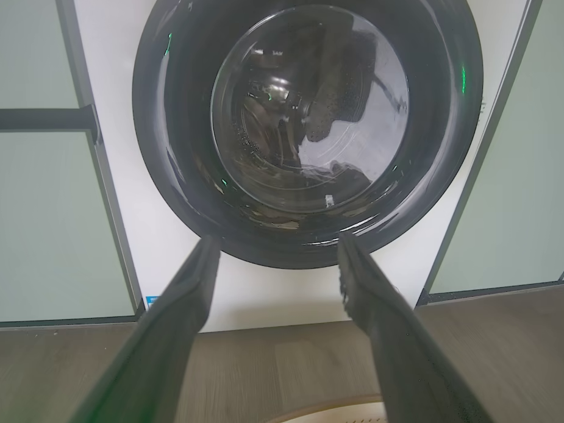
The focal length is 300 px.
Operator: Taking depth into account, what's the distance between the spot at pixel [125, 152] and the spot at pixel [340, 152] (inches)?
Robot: 12.7 in.
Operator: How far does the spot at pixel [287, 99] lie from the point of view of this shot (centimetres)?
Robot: 43.0 cm.
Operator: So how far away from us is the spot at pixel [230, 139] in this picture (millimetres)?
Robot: 442 mm.
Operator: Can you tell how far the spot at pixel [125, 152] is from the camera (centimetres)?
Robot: 42.3 cm.
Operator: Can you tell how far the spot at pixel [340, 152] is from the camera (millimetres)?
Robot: 481 mm.
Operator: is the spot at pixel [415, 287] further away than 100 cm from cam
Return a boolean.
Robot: False
